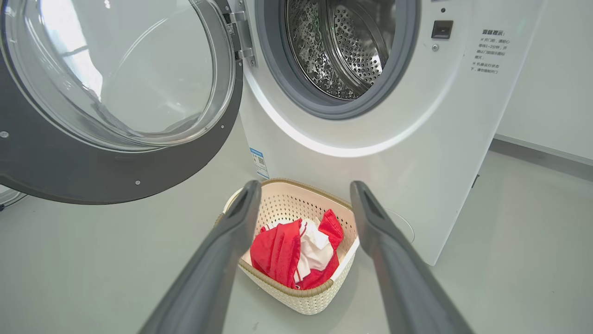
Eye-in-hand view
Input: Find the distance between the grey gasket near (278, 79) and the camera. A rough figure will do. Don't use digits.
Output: Four hundred ninety-nine millimetres.
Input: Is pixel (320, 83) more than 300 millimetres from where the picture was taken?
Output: Yes.
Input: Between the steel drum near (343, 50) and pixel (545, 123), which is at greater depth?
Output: Pixel (545, 123).
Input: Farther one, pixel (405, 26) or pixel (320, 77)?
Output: Pixel (320, 77).
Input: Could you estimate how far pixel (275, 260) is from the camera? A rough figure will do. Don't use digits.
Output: Four hundred two millimetres.
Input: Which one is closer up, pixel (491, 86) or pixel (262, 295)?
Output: Pixel (491, 86).
